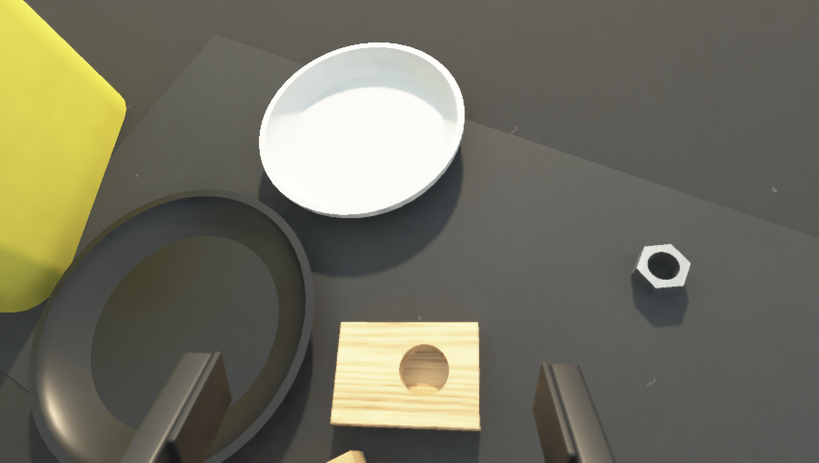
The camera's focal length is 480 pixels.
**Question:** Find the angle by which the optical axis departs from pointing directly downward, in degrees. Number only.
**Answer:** 27

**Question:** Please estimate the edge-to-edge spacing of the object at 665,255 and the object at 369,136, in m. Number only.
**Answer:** 0.10

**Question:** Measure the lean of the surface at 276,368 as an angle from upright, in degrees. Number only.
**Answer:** 60

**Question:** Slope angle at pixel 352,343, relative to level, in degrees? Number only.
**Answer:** 0

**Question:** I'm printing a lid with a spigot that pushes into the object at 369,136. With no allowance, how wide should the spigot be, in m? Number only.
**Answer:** 0.10

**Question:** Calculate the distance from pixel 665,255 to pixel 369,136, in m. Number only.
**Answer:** 0.16

